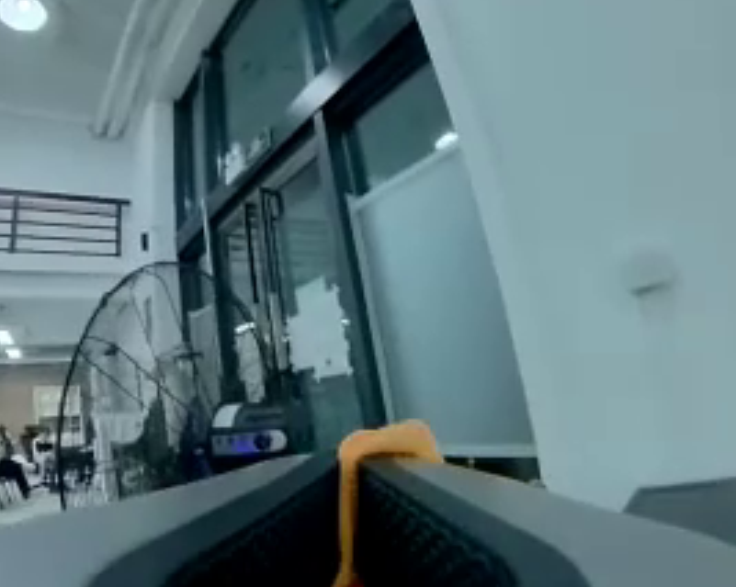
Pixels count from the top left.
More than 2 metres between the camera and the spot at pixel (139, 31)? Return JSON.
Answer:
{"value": true}
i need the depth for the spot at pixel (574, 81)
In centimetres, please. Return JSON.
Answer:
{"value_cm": 90.8}
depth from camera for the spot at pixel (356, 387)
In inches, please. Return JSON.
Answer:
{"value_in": 78.5}
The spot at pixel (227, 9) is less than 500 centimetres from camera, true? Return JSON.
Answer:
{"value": true}
